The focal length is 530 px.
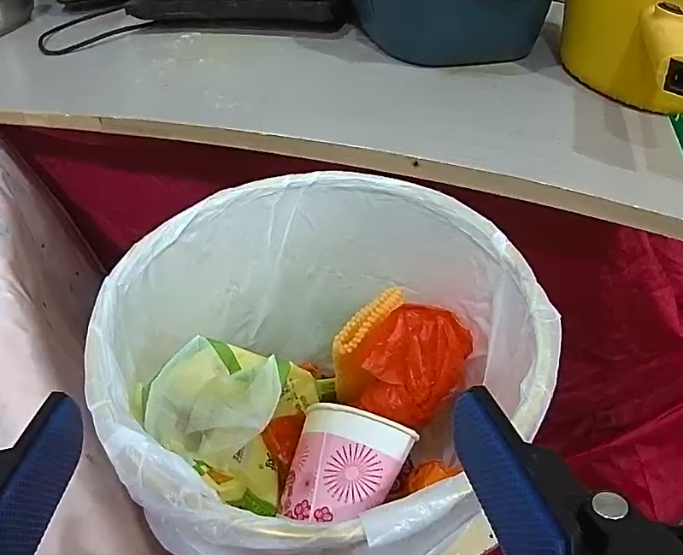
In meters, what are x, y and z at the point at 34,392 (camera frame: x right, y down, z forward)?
(-0.168, 0.066, 0.254)

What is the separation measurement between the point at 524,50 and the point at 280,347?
0.370 metres

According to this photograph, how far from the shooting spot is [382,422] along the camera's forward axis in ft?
0.962

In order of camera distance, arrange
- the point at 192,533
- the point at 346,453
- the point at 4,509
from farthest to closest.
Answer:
the point at 346,453, the point at 192,533, the point at 4,509

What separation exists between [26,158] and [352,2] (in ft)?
1.645

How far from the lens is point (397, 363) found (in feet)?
1.136

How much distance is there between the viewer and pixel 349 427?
300 mm

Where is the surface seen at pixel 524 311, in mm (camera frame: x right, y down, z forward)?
(102, 19, 281)

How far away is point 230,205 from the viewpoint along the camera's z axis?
1.150 feet

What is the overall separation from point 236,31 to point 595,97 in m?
0.399

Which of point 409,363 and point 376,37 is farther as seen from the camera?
point 376,37

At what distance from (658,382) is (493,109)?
0.357 metres

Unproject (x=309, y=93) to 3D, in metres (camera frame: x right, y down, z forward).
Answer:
(-0.024, -0.154, 0.428)

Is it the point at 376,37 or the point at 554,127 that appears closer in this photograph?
the point at 554,127

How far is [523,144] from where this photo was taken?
0.364 metres

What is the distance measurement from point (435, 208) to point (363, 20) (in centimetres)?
26.7

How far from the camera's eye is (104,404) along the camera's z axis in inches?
9.06

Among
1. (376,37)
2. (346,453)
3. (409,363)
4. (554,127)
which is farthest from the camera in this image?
(376,37)

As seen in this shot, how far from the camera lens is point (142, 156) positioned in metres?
0.587

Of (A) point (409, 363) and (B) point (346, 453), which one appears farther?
(A) point (409, 363)

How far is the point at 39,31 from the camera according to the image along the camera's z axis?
676 millimetres

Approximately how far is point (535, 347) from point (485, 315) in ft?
0.251

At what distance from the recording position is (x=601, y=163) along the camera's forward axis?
0.348 m
